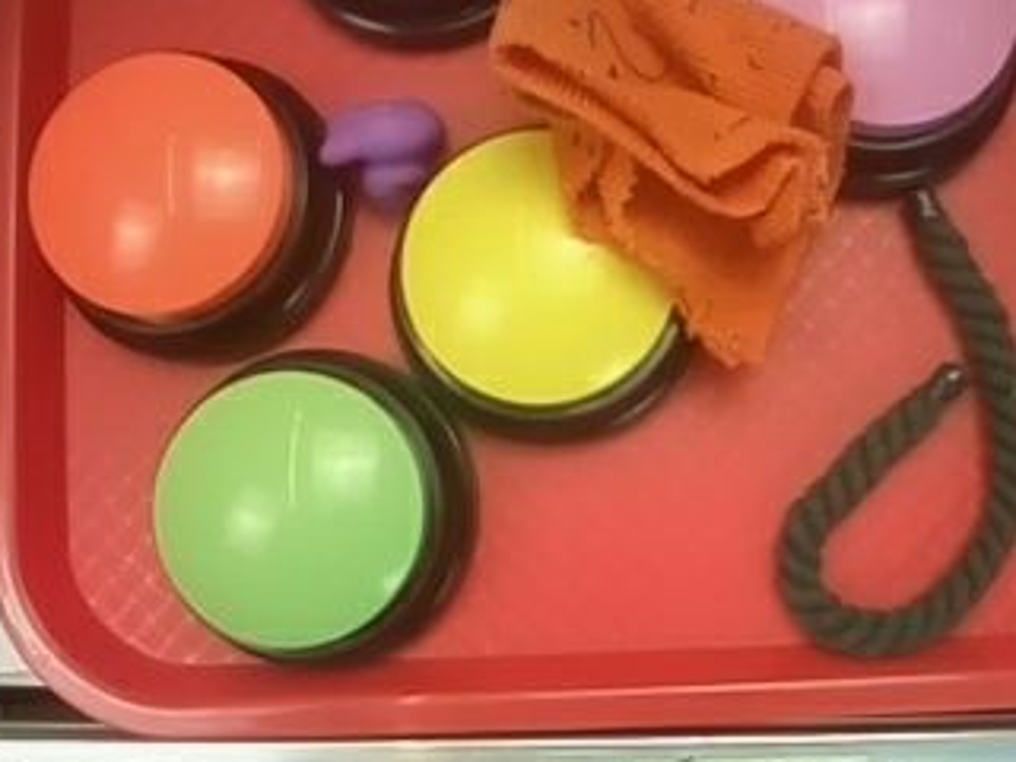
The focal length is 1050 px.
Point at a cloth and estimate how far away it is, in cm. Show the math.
Pixel: (671, 115)
Edge pixels: (489, 54), (823, 223)
Size in the image = √((823 − 489)² + (223 − 54)²) = 374 px
Physical size ≈ 8.4 cm
Distance from the camera = focal length × physical size / size in the image = 1050 × 8.4 / 374 = 23.6 cm
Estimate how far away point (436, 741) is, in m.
0.285
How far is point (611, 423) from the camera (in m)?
0.285
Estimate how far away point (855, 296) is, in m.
0.296
